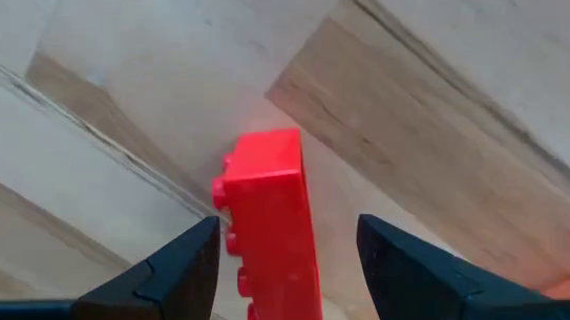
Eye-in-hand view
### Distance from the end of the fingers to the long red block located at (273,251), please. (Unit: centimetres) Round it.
2 centimetres

